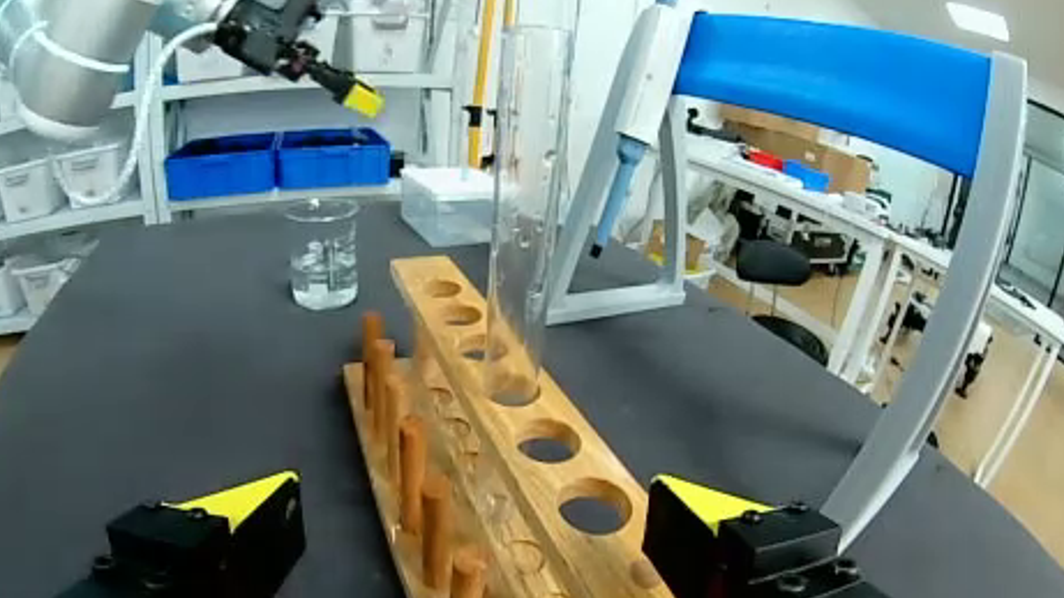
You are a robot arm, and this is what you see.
Query: The test tube @ <538, 49> less wide than 0.8 cm? Answer yes or no.
Result: No.
Query: From where this photo was taken, how far away is the test tube @ <538, 49>?
Result: About 12.3 cm.
